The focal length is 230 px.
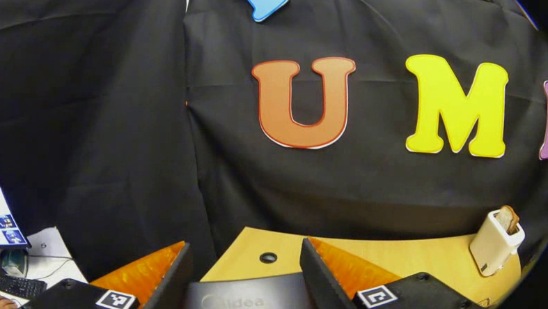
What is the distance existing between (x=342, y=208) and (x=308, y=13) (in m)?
0.67

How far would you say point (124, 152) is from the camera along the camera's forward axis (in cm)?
62.8

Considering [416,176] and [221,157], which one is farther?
[221,157]

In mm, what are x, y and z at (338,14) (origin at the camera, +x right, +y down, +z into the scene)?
(199, -442, 491)

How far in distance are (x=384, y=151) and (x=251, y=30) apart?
1.943 ft

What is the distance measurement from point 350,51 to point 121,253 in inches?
45.34

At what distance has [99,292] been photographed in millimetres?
52

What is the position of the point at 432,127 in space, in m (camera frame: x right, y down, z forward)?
(0.412, -0.073, 0.462)

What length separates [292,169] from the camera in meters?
0.66

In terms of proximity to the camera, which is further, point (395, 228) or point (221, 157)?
point (221, 157)

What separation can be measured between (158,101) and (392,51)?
75.4cm

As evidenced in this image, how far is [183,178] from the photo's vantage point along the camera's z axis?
30.39 inches

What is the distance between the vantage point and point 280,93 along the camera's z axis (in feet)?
2.10

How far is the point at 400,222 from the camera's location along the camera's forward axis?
1.907ft

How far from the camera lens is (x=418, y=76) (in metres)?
0.44

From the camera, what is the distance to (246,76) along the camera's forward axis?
0.68 m

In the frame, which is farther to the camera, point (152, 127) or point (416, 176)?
point (152, 127)
